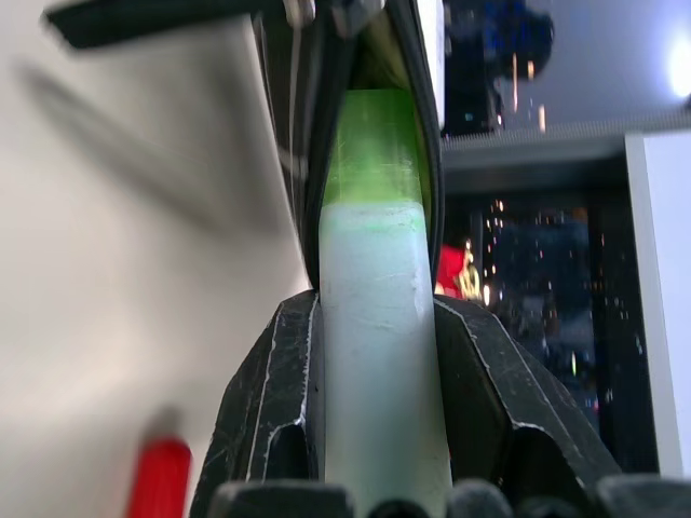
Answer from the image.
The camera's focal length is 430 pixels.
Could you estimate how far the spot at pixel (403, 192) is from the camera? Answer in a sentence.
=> The distance between the lens and the spot at pixel (403, 192) is 9.3cm.
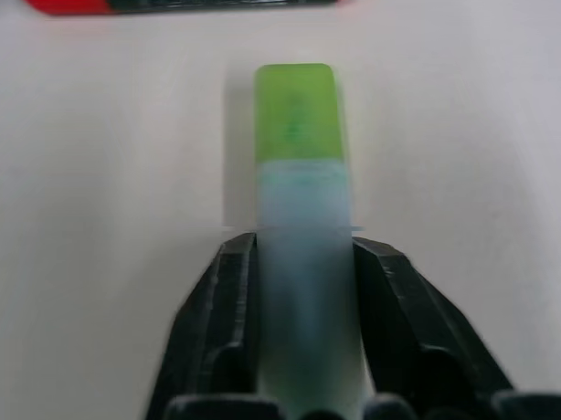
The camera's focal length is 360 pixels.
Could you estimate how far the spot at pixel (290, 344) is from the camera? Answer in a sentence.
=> The distance between the lens and the spot at pixel (290, 344) is 8.1cm.
